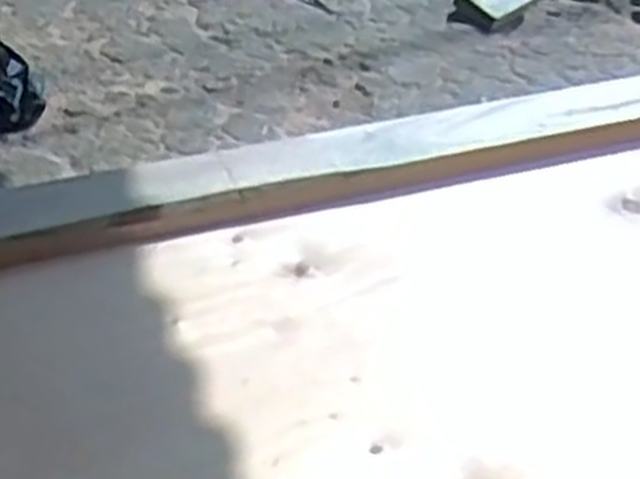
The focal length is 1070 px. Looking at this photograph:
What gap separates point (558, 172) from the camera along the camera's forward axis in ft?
3.44

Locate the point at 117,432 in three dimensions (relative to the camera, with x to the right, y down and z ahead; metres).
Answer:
(-0.143, 0.136, 0.756)

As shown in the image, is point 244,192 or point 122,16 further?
point 122,16

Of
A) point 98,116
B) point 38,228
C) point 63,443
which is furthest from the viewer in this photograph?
point 98,116

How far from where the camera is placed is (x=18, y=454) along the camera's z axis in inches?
28.93

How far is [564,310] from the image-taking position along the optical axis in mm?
923

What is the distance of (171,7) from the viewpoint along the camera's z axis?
4.689 feet

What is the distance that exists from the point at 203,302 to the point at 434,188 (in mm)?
268

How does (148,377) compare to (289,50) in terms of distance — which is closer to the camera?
(148,377)

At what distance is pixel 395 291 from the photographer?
0.90 meters

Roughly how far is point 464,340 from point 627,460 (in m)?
0.15

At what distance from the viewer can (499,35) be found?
1.45m

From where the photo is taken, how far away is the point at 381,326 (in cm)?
86.3

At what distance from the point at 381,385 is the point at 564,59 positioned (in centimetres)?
74.4

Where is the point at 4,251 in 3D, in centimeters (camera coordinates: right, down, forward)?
(-26.0, 1.0, 87.1)

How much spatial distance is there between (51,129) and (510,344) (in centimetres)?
58.1

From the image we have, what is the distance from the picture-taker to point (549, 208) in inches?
40.04

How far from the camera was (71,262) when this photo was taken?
2.894 feet

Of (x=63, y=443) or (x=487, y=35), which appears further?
(x=487, y=35)

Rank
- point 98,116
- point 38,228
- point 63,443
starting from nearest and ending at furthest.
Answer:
point 63,443 < point 38,228 < point 98,116

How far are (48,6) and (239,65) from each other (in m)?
0.28

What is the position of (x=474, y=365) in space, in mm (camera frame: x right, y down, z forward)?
(119, 97, 840)

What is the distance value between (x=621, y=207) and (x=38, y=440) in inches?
22.95
